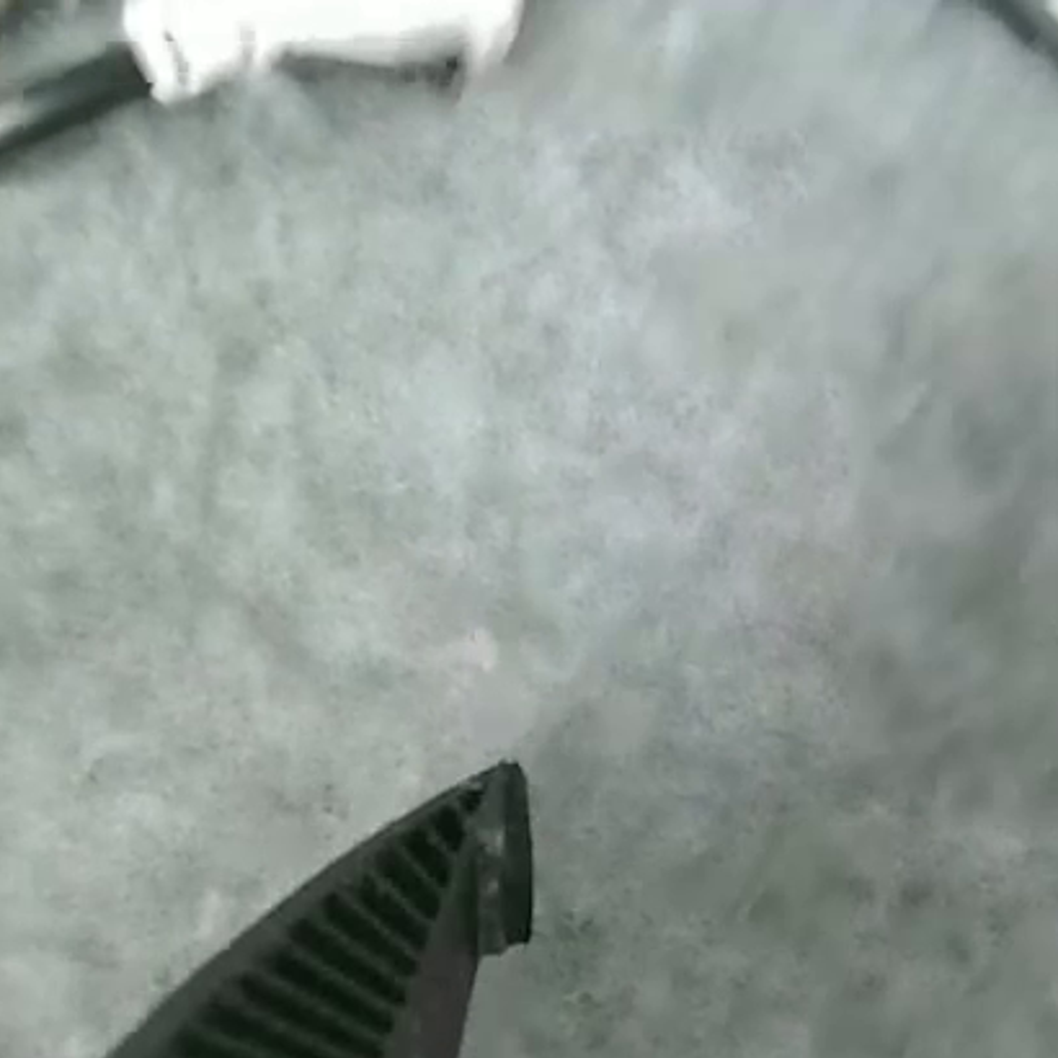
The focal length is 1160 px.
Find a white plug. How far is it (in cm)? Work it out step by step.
Location: (192, 45)
Endpoints: (135, 51), (507, 51)
Size in the image = 507 - 135 = 372 px
True size ≈ 4.1 cm
Distance = focal length * true size / size in the image = 1160 * 4.1 / 372 = 12.8 cm
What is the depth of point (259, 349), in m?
0.131
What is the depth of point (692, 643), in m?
0.142
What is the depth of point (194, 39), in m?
0.130
